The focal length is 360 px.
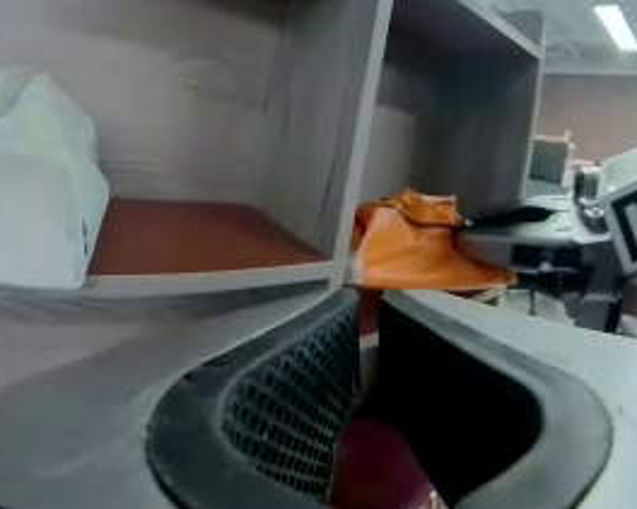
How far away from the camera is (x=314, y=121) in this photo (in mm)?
248

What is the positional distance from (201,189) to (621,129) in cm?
460.9

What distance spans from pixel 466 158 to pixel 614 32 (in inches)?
149.00

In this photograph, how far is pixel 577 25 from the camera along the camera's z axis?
9.280 ft

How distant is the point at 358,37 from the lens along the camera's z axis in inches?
7.92

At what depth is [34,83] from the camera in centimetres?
13.1

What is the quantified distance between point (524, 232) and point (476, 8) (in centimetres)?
19.8

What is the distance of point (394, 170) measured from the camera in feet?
1.42

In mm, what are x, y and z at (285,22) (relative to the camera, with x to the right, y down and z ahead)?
(-33, -198, 274)

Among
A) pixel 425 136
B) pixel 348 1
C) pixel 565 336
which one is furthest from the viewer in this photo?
pixel 425 136

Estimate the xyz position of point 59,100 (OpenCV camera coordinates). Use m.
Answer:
(-0.131, -0.065, 0.152)

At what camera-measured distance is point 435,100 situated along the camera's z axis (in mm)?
429

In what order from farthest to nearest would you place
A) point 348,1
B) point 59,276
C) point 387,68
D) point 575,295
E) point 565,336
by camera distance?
point 387,68
point 575,295
point 348,1
point 59,276
point 565,336

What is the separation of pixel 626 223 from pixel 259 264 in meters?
0.25

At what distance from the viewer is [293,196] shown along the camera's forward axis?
10.85 inches

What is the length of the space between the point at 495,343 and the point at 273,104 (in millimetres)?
273

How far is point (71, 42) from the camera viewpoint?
206mm

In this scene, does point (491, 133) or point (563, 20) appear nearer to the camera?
point (491, 133)

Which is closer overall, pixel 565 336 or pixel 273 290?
pixel 565 336

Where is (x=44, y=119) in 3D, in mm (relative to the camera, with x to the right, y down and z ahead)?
(-114, -46, 127)

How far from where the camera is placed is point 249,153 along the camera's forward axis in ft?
1.05

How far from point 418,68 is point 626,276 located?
1.048ft

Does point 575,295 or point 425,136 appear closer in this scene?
point 575,295
